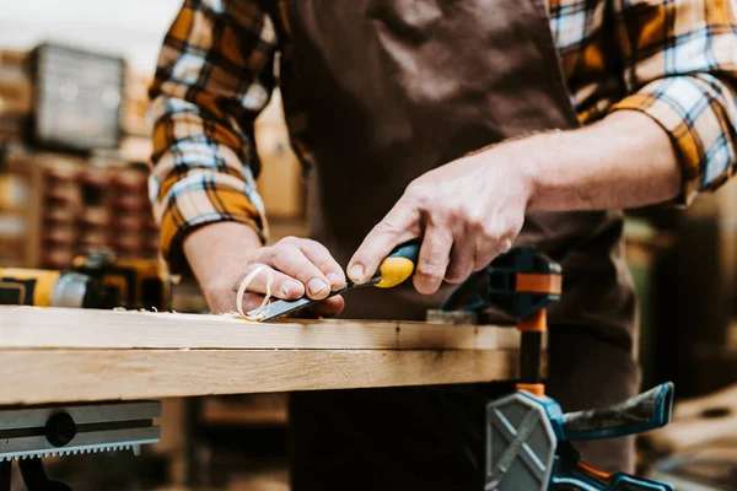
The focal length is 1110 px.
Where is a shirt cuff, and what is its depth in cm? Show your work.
Pixel: (204, 211)
Edges: (161, 231), (252, 192)
Size in the image = sqrt((252 - 161)**2 + (231 - 192)**2) = 99 px
Actual size ~ 10.1 cm
Depth = focal length * actual size / size in the image = 1110 * 10.1 / 99 = 113.2 cm
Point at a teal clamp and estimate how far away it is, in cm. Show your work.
Pixel: (619, 416)
Edges: (557, 433), (672, 403)
Size in the image = sqrt((672 - 557)**2 + (433 - 403)**2) = 119 px
Actual size ~ 9.5 cm
Depth = focal length * actual size / size in the image = 1110 * 9.5 / 119 = 88.6 cm
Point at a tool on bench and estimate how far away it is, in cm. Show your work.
Pixel: (380, 280)
Edges: (259, 319), (419, 254)
Size in the image = sqrt((419 - 259)**2 + (319 - 254)**2) = 173 px
Actual size ~ 13.7 cm
Depth = focal length * actual size / size in the image = 1110 * 13.7 / 173 = 87.9 cm
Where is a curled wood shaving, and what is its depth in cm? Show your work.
Pixel: (267, 297)
Edges: (249, 319), (263, 265)
Size in the image = sqrt((263 - 249)**2 + (319 - 265)**2) = 56 px
Actual size ~ 4.3 cm
Depth = focal length * actual size / size in the image = 1110 * 4.3 / 56 = 85.2 cm
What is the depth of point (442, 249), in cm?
89.3
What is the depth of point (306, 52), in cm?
121.1
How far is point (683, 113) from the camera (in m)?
1.00
